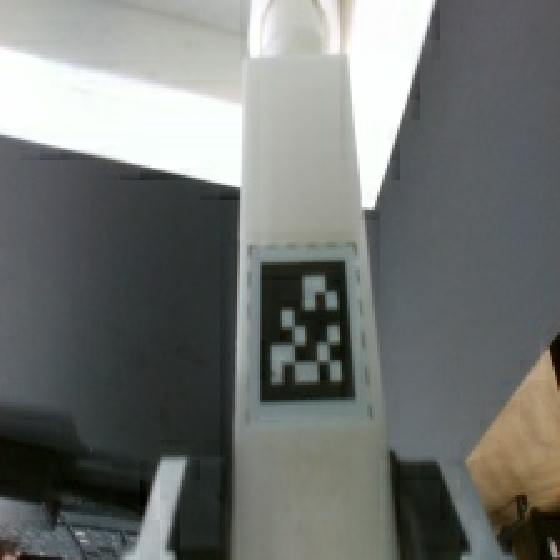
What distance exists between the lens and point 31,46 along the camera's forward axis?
15.4 centimetres

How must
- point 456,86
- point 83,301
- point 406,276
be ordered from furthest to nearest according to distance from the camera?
point 83,301 > point 406,276 > point 456,86

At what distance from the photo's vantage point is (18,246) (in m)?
0.255

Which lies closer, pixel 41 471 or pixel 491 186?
pixel 491 186

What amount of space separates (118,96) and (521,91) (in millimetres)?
183

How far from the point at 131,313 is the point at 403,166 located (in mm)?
197

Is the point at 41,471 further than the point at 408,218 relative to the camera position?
Yes

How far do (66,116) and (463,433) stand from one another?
1.118 feet

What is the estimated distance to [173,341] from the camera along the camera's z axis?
303 millimetres

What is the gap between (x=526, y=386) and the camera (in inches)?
74.06

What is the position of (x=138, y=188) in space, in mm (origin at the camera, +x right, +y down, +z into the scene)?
(-84, -28, 228)

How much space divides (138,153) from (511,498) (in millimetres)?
2923

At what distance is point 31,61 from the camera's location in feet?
0.506

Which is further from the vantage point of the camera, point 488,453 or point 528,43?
point 488,453

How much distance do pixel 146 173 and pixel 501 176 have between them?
0.195 m

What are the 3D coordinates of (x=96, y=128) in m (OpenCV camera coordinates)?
(-0.080, -0.035, 0.169)

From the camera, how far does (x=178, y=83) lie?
0.159 m

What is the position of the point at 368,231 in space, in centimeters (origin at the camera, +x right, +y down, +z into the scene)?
(5.1, -1.5, 23.8)

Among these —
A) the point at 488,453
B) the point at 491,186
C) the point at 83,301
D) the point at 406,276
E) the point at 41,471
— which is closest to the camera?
the point at 491,186

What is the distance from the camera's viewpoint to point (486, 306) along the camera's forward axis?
0.270 meters

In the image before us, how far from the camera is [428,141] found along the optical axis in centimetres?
20.5

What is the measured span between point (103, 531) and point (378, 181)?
43.4 centimetres

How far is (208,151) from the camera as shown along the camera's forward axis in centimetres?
17.3
